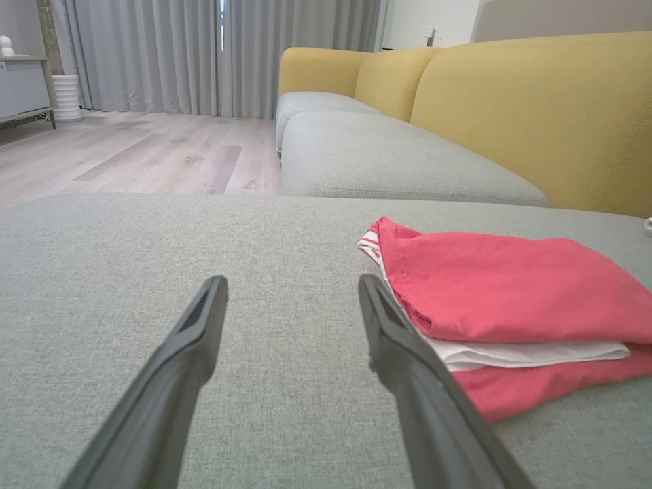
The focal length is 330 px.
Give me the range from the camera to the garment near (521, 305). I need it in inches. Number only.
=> 8.9
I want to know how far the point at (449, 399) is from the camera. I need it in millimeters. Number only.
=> 64
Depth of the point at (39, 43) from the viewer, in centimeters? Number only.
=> 245.5
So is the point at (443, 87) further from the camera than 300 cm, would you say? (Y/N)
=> N.
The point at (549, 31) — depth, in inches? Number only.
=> 50.2
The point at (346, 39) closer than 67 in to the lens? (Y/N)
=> N.
